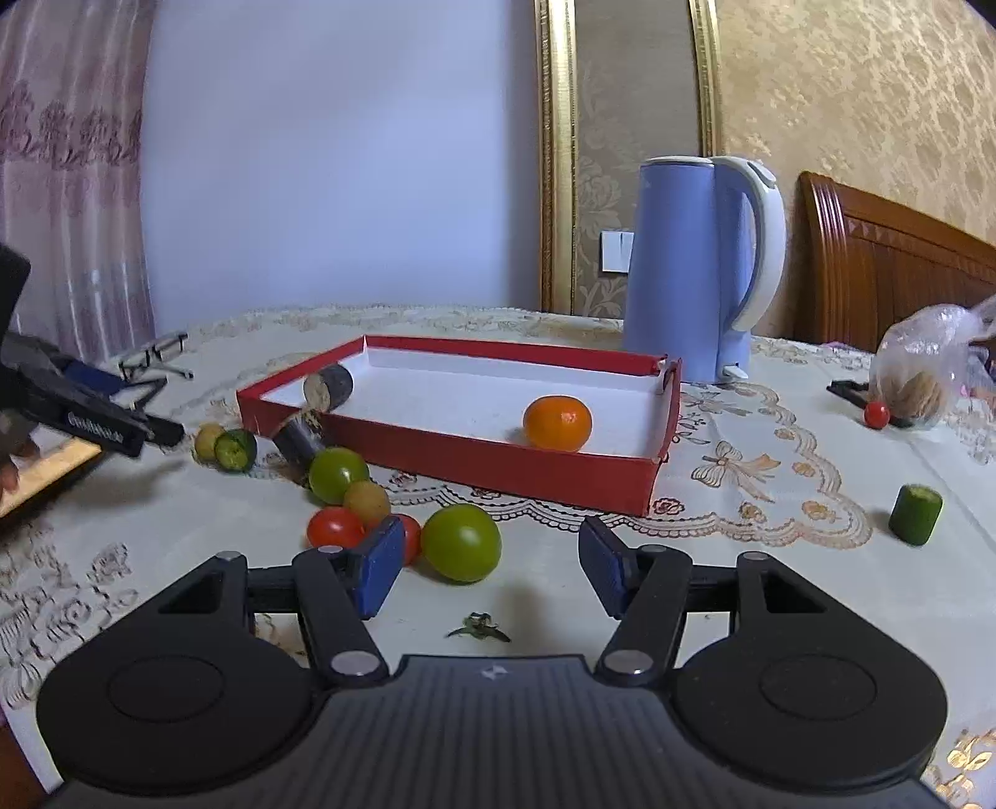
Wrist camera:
Which is bigger in real life, the green round fruit located at (461, 537) or the blue kettle located at (696, 296)?
Answer:
The blue kettle
Compared to the green round fruit located at (461, 537), which way vertically is the blue kettle located at (696, 296) in the image, down or up?
Answer:
Up
Quick one: in the image, is the blue kettle located at (696, 296) down or up from the red cherry tomato located at (333, 526)?
Answer:
Up
In terms of the image's left and right, which way does the green round fruit located at (461, 537) go to reach the blue kettle located at (696, 296)?
Answer:
Right
I need the red cherry tomato located at (333, 526) at the blue kettle located at (696, 296). Do I move it left or right in the picture?
Answer:
Right
Answer farther or closer: relative to the camera, which way must the green round fruit located at (461, 537) move to reach the blue kettle located at (696, 296)?
Answer:
Farther
Which way does the red cherry tomato located at (333, 526) need to move relative to the camera to reach the blue kettle located at (696, 296), farther or closer?
Answer:
Farther
